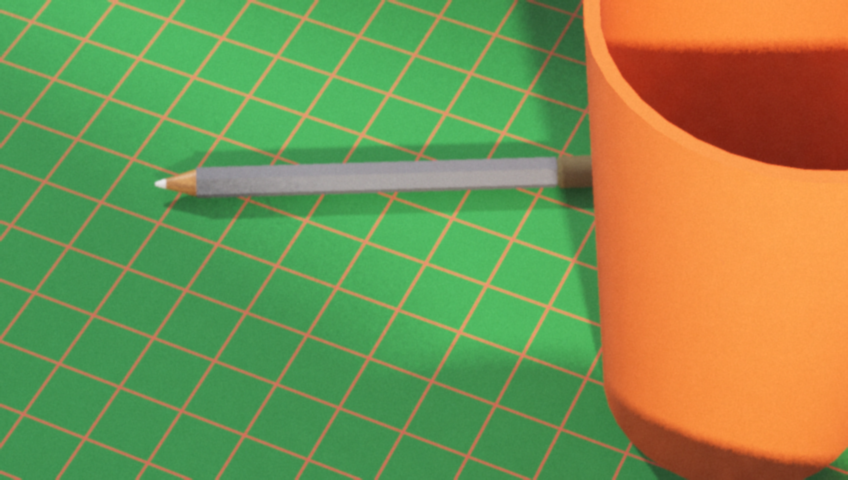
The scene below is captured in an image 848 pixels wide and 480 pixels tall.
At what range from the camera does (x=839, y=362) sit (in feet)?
1.51

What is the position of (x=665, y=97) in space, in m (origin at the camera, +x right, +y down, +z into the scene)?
(0.051, -0.030, 0.488)

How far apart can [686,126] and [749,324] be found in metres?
0.07

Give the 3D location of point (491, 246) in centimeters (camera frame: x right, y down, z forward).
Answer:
(1.6, 0.2, 54.3)

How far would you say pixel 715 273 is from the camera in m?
0.44

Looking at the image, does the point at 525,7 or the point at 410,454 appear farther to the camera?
the point at 525,7

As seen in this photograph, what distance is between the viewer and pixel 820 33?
48.2 cm

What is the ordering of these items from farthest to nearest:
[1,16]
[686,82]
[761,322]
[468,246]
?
1. [1,16]
2. [468,246]
3. [686,82]
4. [761,322]

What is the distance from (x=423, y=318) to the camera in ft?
1.74

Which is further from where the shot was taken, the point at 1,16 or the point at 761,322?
the point at 1,16

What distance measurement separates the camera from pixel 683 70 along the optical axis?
486 millimetres

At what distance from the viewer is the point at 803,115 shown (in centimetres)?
49.7

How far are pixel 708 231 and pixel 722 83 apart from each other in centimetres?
7.3

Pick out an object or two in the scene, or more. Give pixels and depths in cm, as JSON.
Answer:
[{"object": "pencil", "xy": [384, 177], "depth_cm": 54.9}]

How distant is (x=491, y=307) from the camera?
531 millimetres

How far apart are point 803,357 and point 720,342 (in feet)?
0.06

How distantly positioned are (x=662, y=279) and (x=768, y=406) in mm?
41

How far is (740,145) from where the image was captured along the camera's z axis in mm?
505
